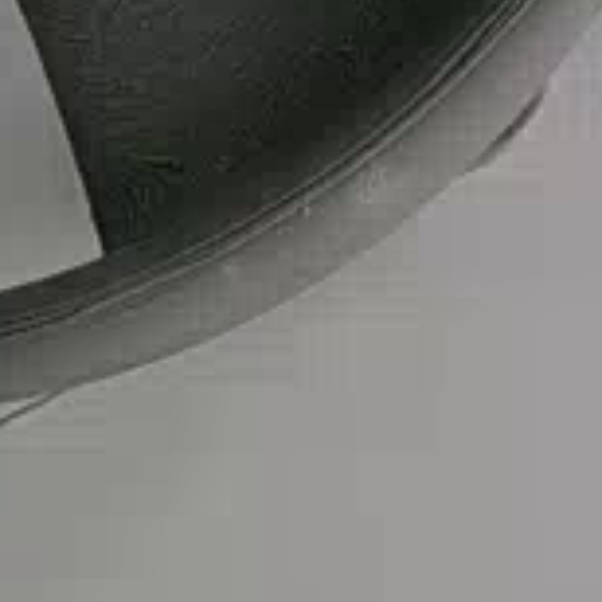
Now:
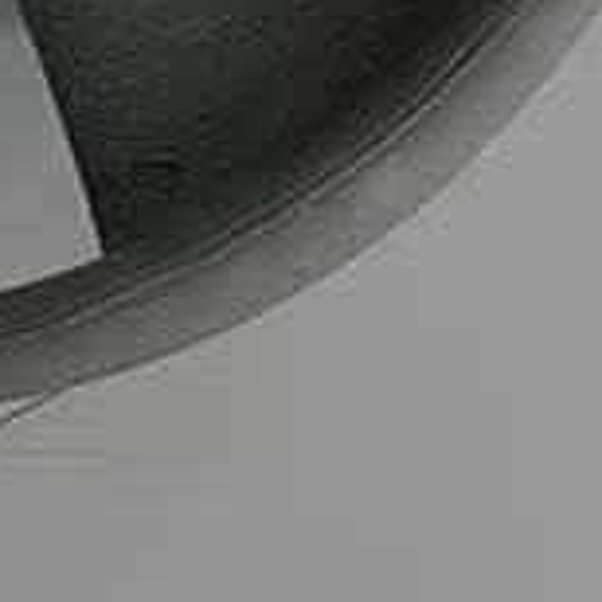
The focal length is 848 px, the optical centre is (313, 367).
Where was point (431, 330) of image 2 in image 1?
out of view
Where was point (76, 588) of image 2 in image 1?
out of view
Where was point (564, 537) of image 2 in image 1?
out of view
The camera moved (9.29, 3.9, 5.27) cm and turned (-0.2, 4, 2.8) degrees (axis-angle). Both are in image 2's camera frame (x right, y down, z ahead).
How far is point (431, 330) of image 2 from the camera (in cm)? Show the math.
Match in image 1: out of view, so can't triangulate
Estimated depth ~ 29.5 cm
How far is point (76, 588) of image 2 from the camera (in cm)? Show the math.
Match in image 1: out of view, so can't triangulate
Estimated depth ~ 29.9 cm
